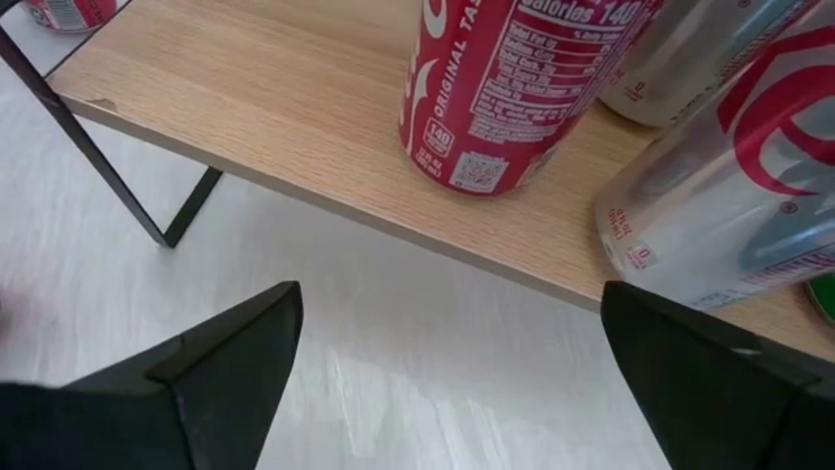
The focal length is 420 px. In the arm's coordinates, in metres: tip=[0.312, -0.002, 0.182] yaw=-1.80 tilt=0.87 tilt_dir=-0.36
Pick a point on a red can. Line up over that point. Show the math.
Red can: pixel (516, 84)
Spot straight below the gripper: (388, 402)
Offset right in the picture ≈ 0.015 m
Offset up in the picture ≈ 0.060 m
Picture right, in the arm's axes = (cos(yaw), sin(yaw)) = (cos(-1.80), sin(-1.80)) = (-0.227, -0.974)
Picture up, in the arm's axes = (-sin(yaw), cos(yaw)) = (0.974, -0.227)
Move = offset right · picture right + offset up · picture up = 0.015 · (-0.227, -0.974) + 0.060 · (0.974, -0.227) = (0.055, -0.028) m
Goal = tip + move = (0.312, -0.002) + (0.055, -0.028) = (0.367, -0.030) m
Length of the move = √(0.055² + (-0.028)²) = 0.062 m
Lined up before moving (within 0.02 m)? 0.062 ≥ 0.02, so no
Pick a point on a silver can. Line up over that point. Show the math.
Silver can: pixel (731, 171)
Spot straight below the gripper: (388, 402)
Offset right in the picture ≈ 0.076 m
Offset up in the picture ≈ 0.035 m
Picture right, in the arm's axes = (cos(yaw), sin(yaw)) = (cos(-1.80), sin(-1.80)) = (-0.227, -0.974)
Picture up, in the arm's axes = (-sin(yaw), cos(yaw)) = (0.974, -0.227)
Move = offset right · picture right + offset up · picture up = 0.076 · (-0.227, -0.974) + 0.035 · (0.974, -0.227) = (0.017, -0.082) m
Goal = tip + move = (0.312, -0.002) + (0.017, -0.082) = (0.329, -0.084) m
Length of the move = √(0.017² + (-0.082)²) = 0.084 m
Lined up before moving (within 0.02 m)? 0.084 ≥ 0.02, so no
